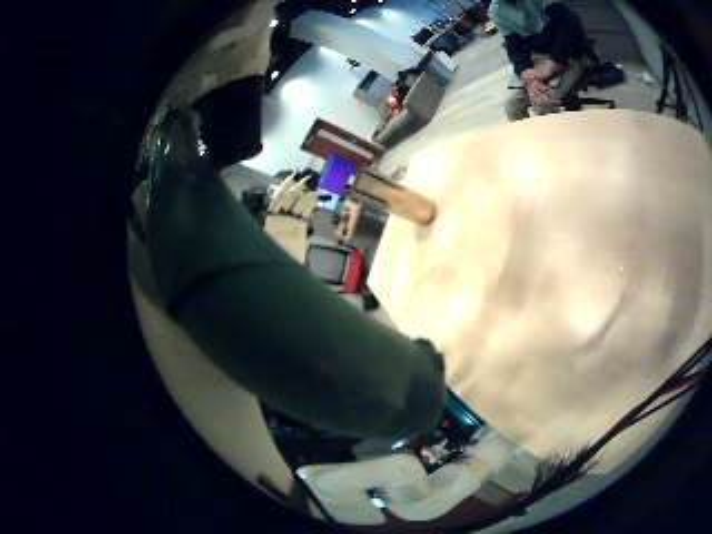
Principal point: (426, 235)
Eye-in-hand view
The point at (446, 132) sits 2.103 m from the camera.
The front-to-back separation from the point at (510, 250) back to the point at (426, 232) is 0.251 m.
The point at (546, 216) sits 0.297 m from the camera.
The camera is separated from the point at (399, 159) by 3.115 m.
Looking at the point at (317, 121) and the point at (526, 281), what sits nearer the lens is the point at (526, 281).
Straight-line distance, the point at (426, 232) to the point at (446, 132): 2.097 m.
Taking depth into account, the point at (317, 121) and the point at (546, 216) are 4.708 m apart.
